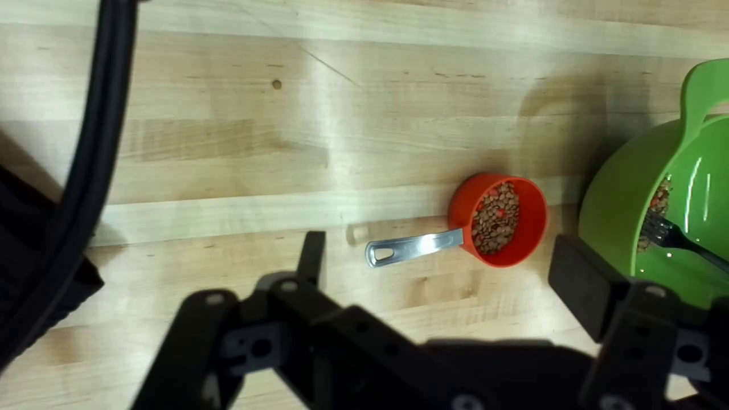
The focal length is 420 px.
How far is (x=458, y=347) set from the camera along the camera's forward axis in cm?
9.6

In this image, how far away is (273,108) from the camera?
28.3cm

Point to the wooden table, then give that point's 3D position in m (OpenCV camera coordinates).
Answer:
(227,170), at (-0.093, -0.023, 0.283)

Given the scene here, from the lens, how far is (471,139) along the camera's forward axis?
1.107ft

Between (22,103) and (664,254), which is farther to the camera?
(664,254)

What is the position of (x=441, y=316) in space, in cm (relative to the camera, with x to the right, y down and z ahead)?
(6.7, 9.8, 36.5)

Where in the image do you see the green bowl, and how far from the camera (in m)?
(617,193), 0.318 m

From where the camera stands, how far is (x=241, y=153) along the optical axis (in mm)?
284

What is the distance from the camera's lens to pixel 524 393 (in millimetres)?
82

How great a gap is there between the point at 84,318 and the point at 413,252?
0.227 metres

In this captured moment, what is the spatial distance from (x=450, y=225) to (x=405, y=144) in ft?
0.248

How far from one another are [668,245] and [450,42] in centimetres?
28.2

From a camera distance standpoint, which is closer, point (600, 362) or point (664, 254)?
point (600, 362)

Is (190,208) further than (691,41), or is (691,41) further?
(691,41)

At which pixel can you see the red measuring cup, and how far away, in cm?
(532, 225), 34.4 cm

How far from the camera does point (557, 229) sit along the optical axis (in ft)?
1.269

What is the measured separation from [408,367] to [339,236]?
9.49 inches

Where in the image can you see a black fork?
(672, 234)

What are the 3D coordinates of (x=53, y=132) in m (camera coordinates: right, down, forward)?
(-0.187, -0.043, 0.251)

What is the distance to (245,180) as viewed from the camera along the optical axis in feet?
0.946

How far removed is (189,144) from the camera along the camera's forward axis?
273mm
